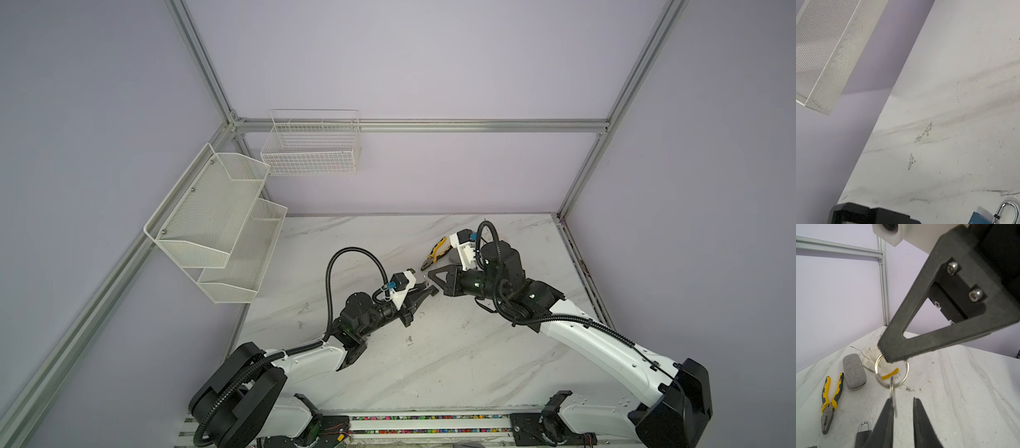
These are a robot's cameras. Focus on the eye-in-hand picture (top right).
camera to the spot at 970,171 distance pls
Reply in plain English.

In this image, the depth of the spot at 970,171 is roughly 44 cm.

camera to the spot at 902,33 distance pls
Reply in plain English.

In this image, the depth of the spot at 902,33 is roughly 74 cm.

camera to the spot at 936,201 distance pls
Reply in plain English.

In this image, the depth of the spot at 936,201 is roughly 47 cm.

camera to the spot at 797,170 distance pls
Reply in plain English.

In this image, the depth of the spot at 797,170 is roughly 68 cm.

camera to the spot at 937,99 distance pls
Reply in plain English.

In this image, the depth of the spot at 937,99 is roughly 57 cm.

